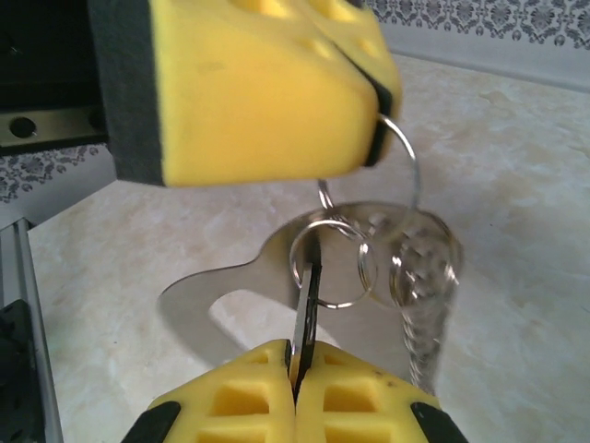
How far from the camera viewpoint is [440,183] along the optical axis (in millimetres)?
423

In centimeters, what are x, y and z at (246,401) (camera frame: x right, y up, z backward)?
(-1.0, -3.5, -7.2)

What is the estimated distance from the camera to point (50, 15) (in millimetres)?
87

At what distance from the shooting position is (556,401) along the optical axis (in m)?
0.250

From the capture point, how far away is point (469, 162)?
0.434 m

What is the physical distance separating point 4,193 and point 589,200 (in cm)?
78.9

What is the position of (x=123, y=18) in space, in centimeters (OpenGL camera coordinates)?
(-3.0, 3.6, -6.2)

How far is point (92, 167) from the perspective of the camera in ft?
2.077

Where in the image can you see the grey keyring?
[226,291]

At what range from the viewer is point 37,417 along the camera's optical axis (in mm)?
334

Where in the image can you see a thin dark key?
[306, 309]

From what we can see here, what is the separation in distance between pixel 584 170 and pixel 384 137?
439 mm

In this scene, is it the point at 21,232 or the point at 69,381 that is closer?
the point at 69,381

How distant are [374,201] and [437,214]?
7.3cm

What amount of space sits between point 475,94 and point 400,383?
22.30 inches

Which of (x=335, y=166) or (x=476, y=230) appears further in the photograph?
(x=476, y=230)

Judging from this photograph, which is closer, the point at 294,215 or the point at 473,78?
the point at 294,215

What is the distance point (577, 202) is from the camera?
357mm

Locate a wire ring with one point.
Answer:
[402,157]

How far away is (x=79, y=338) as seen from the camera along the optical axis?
39.5 cm
